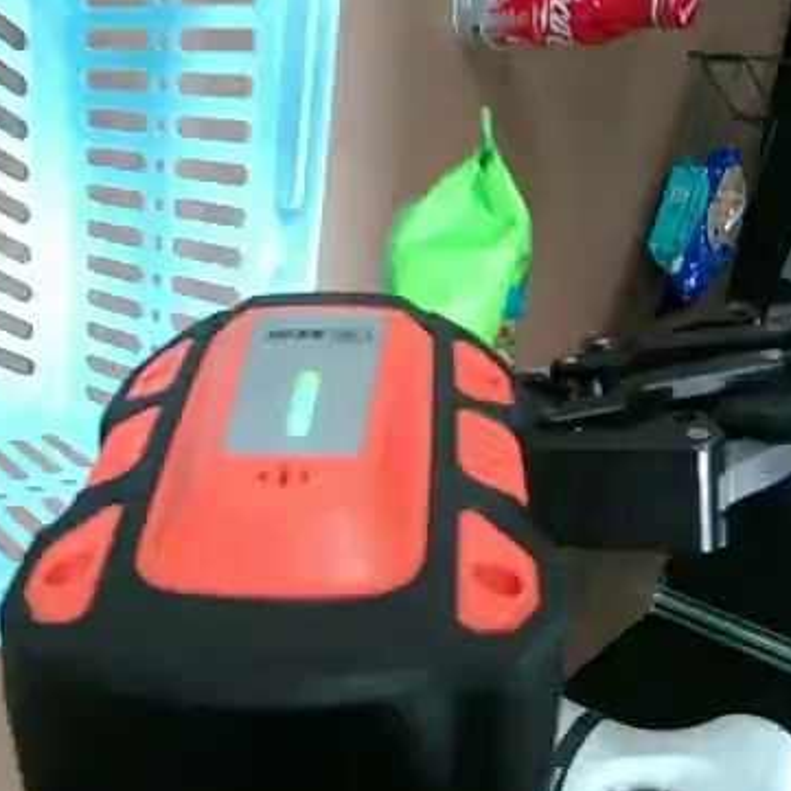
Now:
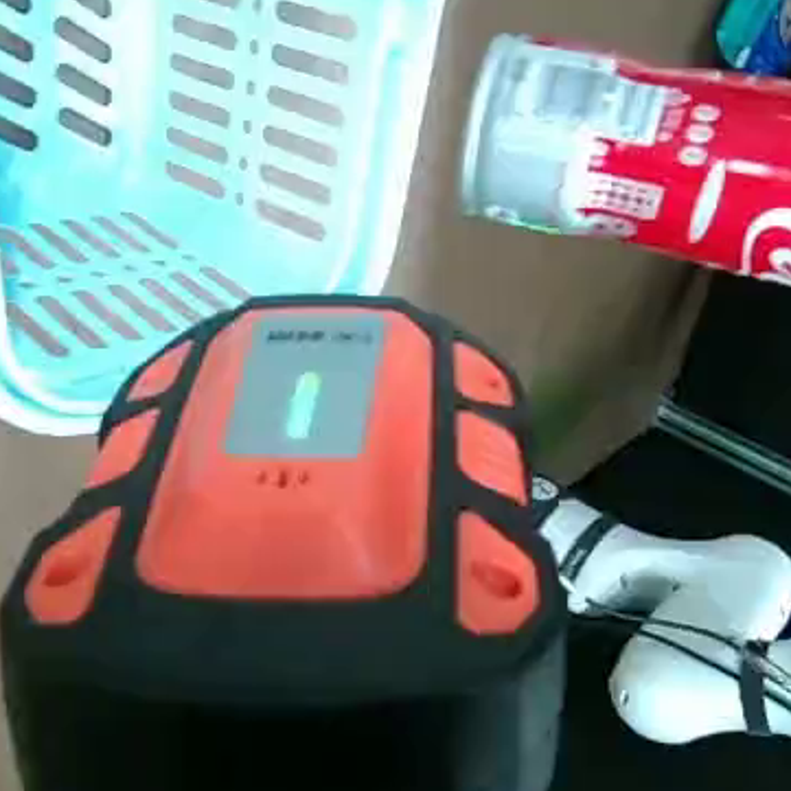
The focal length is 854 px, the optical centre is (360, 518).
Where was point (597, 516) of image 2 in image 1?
[583, 712]
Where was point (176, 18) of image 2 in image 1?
[90, 258]
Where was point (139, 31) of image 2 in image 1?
[57, 272]
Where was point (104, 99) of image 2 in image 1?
[25, 333]
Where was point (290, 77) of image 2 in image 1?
[188, 304]
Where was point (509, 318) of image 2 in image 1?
hidden
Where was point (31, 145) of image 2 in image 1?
out of view
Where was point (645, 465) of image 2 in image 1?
[643, 653]
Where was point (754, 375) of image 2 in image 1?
[743, 555]
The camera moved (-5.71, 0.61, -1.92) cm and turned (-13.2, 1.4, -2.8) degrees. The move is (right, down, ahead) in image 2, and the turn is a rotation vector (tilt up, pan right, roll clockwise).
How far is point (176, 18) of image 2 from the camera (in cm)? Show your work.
Match in image 1: (90, 258)
Lens distortion: small
Corrected for the turn = (90, 258) rotated by (13.2, -1.4, 2.8) degrees = (56, 3)
Parallax in x = 56 - 176 = -120 px
Pixels from centre = 56 - 360 = -304 px
Depth = (focal length · move right - pixels from centre · move ahead) / parallax = (854 · (-5.71) - (-304) · (-1.92)) / (-120) = (-4876.34 - 583.68) / (-120) = -5460.02 / (-120) = 45.5 cm
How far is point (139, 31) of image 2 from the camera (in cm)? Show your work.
Match in image 1: (57, 272)
Lens distortion: small
Corrected for the turn = (57, 272) rotated by (13.2, -1.4, 2.8) degrees = (19, 18)
Parallax in x = 19 - 139 = -120 px
Pixels from centre = 19 - 360 = -341 px
Depth = (focal length · move right - pixels from centre · move ahead) / parallax = (854 · (-5.71) - (-341) · (-1.92)) / (-120) = (-4876.34 - 654.72) / (-120) = -5531.06 / (-120) = 46.1 cm
